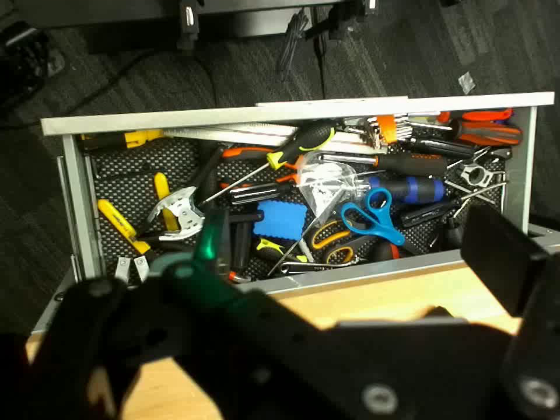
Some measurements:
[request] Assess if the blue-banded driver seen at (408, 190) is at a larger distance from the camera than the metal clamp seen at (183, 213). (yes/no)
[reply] Yes.
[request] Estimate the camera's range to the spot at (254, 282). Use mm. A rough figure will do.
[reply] The spot at (254, 282) sits about 628 mm away.
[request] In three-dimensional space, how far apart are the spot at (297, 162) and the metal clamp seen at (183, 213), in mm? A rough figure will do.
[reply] I get 172 mm.
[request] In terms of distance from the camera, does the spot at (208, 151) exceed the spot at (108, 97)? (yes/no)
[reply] No.
